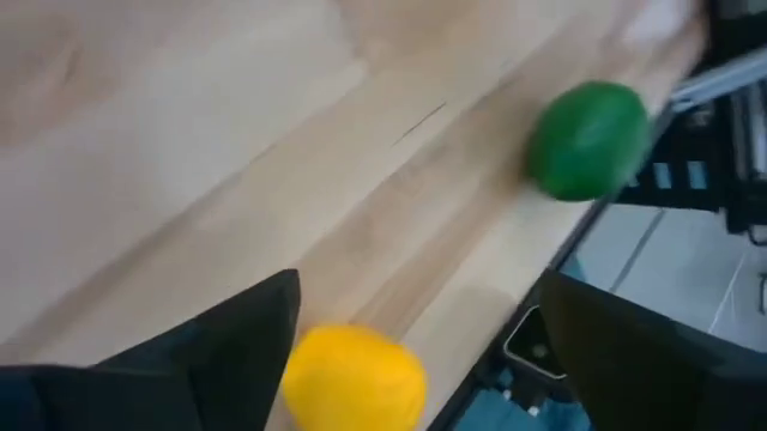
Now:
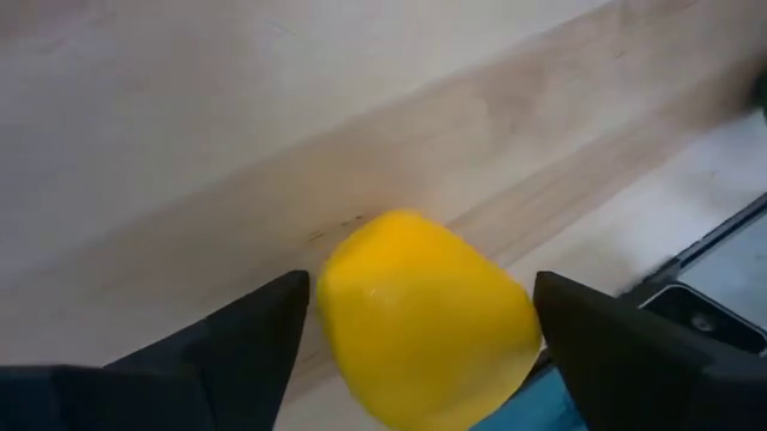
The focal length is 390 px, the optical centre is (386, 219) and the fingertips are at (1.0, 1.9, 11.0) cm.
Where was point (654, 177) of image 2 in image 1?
[491, 237]
